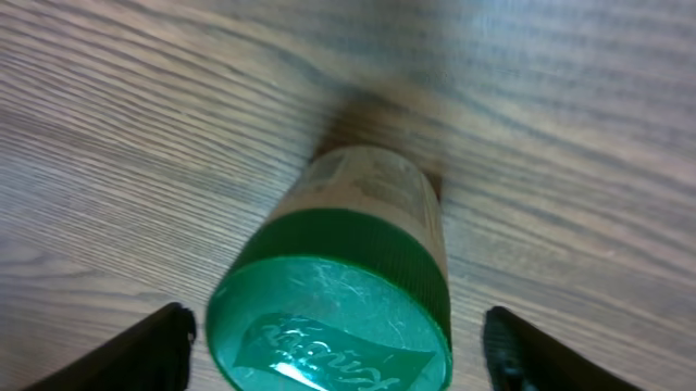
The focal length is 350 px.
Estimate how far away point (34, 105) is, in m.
0.174
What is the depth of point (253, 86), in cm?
15.0
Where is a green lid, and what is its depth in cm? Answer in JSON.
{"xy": [327, 319], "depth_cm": 8.0}
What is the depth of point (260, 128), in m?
0.158
